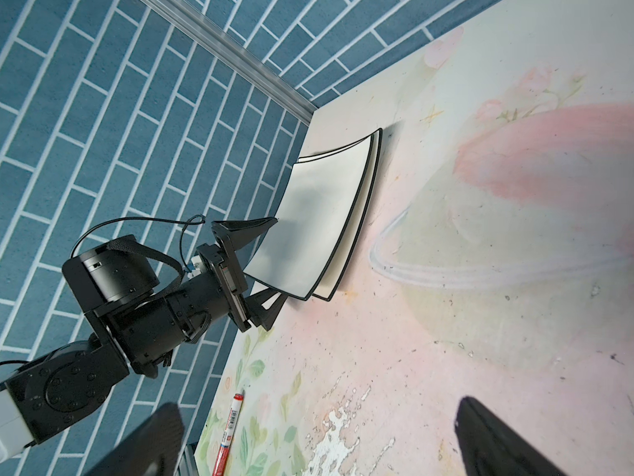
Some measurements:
[INFO] point (134, 7) vs point (151, 456) closest: point (151, 456)
[INFO] point (137, 403) depth (cm): 51.6
[INFO] farther item, point (28, 305) vs point (609, 420): point (28, 305)
